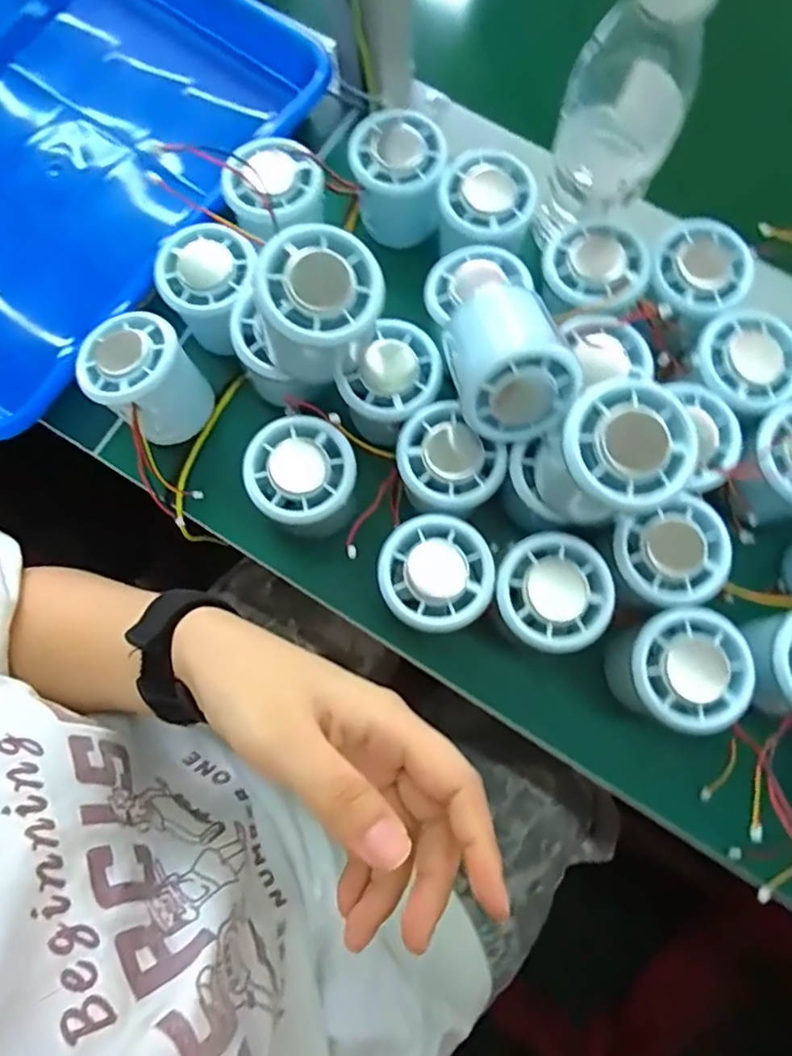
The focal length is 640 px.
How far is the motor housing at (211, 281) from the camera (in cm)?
38.2
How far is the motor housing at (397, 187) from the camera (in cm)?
39.7
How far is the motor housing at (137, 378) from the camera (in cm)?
35.9
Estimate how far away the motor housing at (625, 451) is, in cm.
29.8
